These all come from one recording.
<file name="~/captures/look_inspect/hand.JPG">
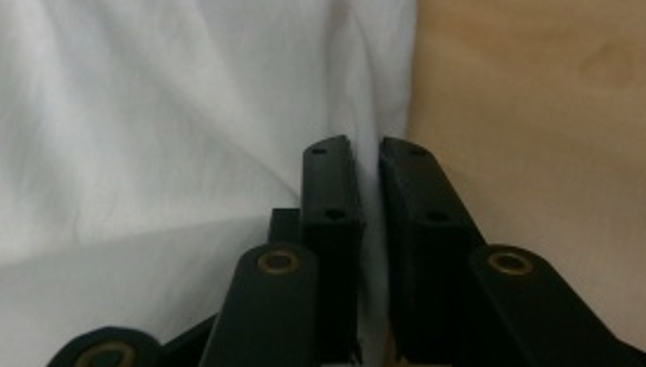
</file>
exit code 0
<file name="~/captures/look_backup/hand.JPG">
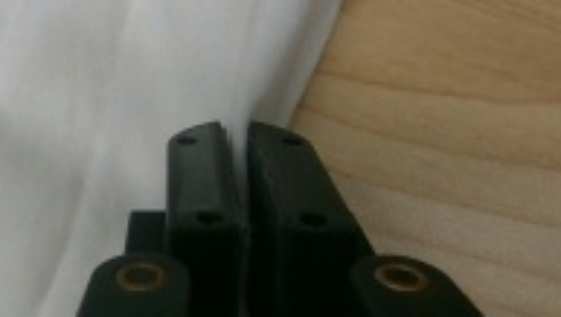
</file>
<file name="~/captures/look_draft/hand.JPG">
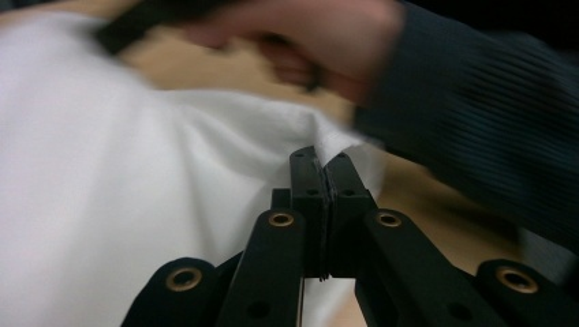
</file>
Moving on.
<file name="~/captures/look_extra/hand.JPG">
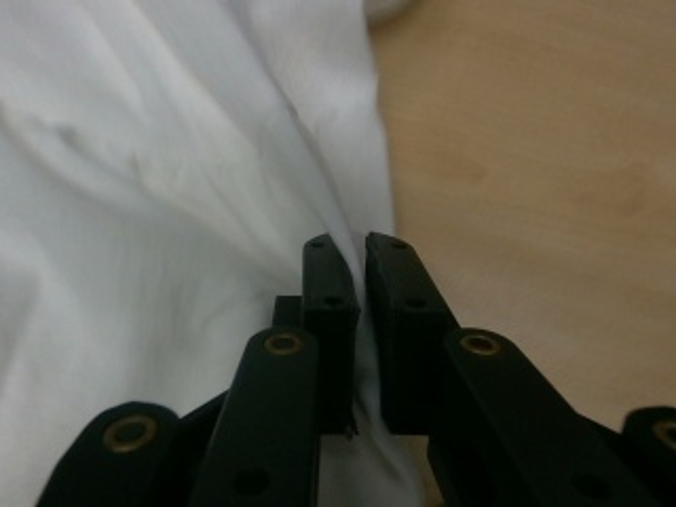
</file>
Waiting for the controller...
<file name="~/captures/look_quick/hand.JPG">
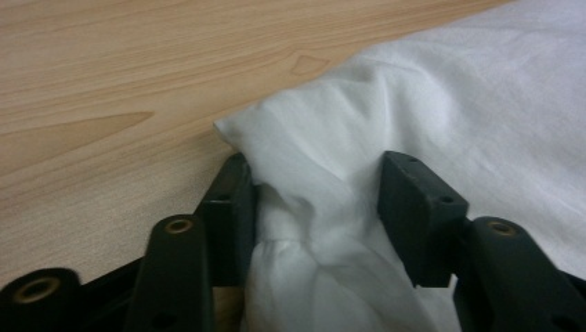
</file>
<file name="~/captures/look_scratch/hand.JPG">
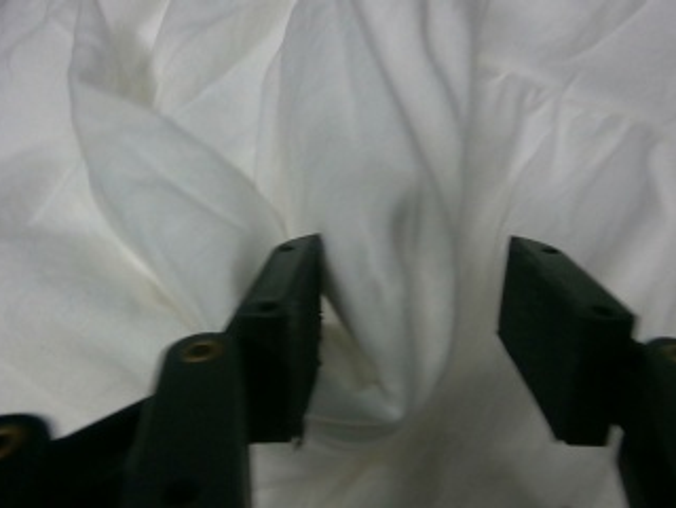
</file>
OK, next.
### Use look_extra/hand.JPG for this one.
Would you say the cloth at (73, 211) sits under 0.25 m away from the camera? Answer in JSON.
{"result": true}

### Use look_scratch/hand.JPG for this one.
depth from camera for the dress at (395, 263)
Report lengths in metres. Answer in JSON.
{"result_m": 0.109}

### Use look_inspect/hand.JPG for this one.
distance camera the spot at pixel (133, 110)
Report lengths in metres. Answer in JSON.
{"result_m": 0.122}

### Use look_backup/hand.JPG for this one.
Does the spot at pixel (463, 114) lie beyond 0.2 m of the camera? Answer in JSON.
{"result": false}

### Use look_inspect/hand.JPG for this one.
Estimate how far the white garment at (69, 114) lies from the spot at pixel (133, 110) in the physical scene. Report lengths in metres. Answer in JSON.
{"result_m": 0.019}

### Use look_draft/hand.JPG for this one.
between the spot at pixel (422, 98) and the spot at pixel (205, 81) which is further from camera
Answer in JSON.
{"result": "spot at pixel (205, 81)"}

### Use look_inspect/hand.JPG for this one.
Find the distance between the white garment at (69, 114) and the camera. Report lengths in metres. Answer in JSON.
{"result_m": 0.127}

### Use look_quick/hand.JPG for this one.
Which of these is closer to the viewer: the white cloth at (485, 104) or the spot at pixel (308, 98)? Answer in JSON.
{"result": "spot at pixel (308, 98)"}

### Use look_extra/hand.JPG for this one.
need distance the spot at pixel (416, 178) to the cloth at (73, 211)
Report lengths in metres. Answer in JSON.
{"result_m": 0.101}

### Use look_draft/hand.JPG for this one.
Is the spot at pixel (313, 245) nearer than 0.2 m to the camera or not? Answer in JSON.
{"result": true}

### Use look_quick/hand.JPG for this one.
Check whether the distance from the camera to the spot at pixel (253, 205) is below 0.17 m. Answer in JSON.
{"result": true}

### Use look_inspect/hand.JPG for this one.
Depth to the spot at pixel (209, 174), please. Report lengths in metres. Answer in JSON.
{"result_m": 0.111}

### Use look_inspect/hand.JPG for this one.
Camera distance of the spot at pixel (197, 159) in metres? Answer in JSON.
{"result_m": 0.113}

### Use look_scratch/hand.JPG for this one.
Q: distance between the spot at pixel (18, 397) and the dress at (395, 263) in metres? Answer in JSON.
{"result_m": 0.113}

